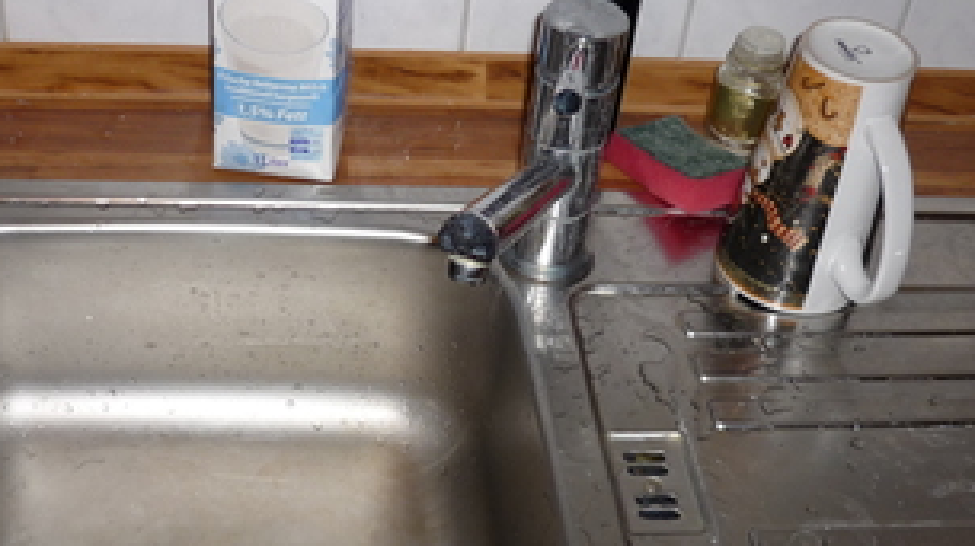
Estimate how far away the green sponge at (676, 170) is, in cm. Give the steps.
Endpoints: (617, 128), (736, 201)
Physical size ≈ 8.9 cm
Size in the image = √((736 − 617)² + (201 − 128)²) = 140 px
Focal length ≈ 1370 px
Distance = focal length × physical size ÷ size in the image = 1370 × 8.9 ÷ 140 = 87.1 cm
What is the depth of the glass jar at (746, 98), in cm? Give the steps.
Endpoints: (764, 25), (733, 151)
Physical size ≈ 8.7 cm
Size in the image = √((764 − 733)² + (151 − 25)²) = 130 px
Distance = focal length × physical size ÷ size in the image = 1370 × 8.7 ÷ 130 = 91.7 cm
